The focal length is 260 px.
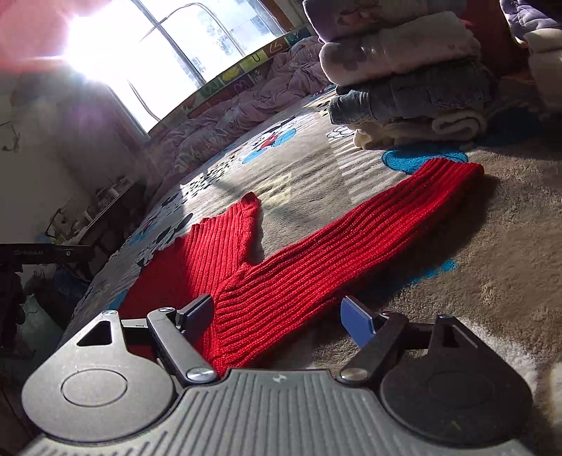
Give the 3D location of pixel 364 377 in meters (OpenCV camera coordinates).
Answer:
(0.021, 0.035, 0.055)

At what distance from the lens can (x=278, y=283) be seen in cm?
22.3

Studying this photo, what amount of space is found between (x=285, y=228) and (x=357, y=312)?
216 mm

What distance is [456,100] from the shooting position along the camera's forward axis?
206 millimetres

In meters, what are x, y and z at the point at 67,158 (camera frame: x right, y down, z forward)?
(-2.011, -0.756, 1.826)

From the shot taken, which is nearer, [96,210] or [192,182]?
[192,182]

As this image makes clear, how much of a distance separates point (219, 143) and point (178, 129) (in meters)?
0.457

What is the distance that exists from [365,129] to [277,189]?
0.170m

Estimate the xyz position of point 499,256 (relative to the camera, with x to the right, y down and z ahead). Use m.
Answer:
(0.142, 0.013, 0.122)

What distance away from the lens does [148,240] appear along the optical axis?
29.94 inches

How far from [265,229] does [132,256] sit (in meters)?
0.600

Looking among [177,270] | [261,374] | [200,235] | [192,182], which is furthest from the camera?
[192,182]

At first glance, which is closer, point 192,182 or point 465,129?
point 465,129

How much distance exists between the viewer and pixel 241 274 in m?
0.260

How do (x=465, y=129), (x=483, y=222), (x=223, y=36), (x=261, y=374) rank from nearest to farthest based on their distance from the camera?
(x=261, y=374) < (x=483, y=222) < (x=465, y=129) < (x=223, y=36)

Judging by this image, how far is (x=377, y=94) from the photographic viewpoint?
275 mm

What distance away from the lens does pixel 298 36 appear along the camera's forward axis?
1339mm

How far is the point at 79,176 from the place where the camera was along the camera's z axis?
76.02 inches

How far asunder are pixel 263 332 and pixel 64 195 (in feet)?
8.312

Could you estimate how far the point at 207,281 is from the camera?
11.94 inches

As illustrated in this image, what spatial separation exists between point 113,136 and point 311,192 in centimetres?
215.6

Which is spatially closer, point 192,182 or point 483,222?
point 483,222

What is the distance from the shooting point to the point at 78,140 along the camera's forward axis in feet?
5.743
